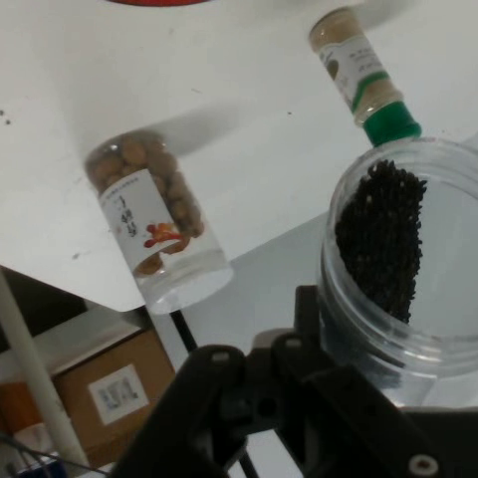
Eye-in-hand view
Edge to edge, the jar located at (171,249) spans 6.0 centimeters.
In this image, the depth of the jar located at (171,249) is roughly 40.4 centimeters.
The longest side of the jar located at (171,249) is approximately 12.9 centimeters.
